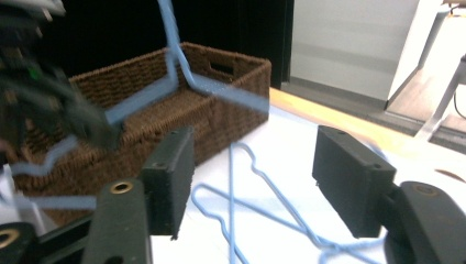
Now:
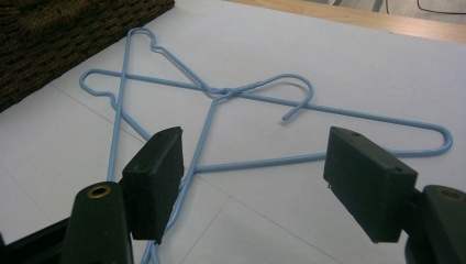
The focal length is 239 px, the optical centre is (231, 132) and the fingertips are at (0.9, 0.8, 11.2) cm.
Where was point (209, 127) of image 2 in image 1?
out of view
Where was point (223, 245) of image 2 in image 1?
out of view
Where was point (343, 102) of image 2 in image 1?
out of view
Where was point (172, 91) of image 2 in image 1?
[277, 229]
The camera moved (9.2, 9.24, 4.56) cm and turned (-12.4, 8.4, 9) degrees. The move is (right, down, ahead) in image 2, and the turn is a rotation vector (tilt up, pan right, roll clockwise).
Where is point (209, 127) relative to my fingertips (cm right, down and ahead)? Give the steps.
Same point in image 1: out of view, so can't triangulate
Depth by eye ≈ 23.0 cm
Right of the camera = (x - centre x) · depth / focal length = (209 - 231) · 23.0 / 239 = -2.1 cm
Down from the camera = (y - centre y) · depth / focal length = (127 - 132) · 23.0 / 239 = -0.5 cm
From the fingertips = (right, down, depth) - fingertips = (-2.1, -0.5, 23.0) - (0.9, 0.8, 11.2) = (-3.0, -1.3, 11.8) cm
Between the fingers? no
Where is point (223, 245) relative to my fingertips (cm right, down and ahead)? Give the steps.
Same point in image 1: out of view, so can't triangulate
Depth by eye ≈ 15.9 cm
Right of the camera = (x - centre x) · depth / focal length = (223 - 231) · 15.9 / 239 = -0.5 cm
Down from the camera = (y - centre y) · depth / focal length = (245 - 132) · 15.9 / 239 = 7.5 cm
From the fingertips = (right, down, depth) - fingertips = (-0.5, 7.5, 15.9) - (0.9, 0.8, 11.2) = (-1.4, 6.7, 4.7) cm
Between the fingers? no
